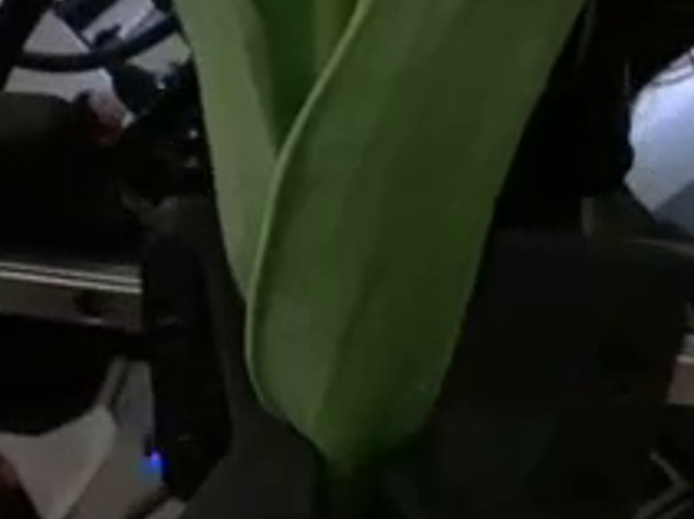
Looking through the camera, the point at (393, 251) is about 9.4 cm away.
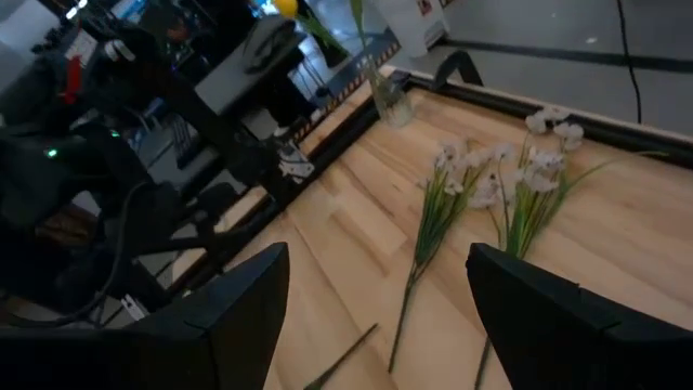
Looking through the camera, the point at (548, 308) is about 7.0 cm away.
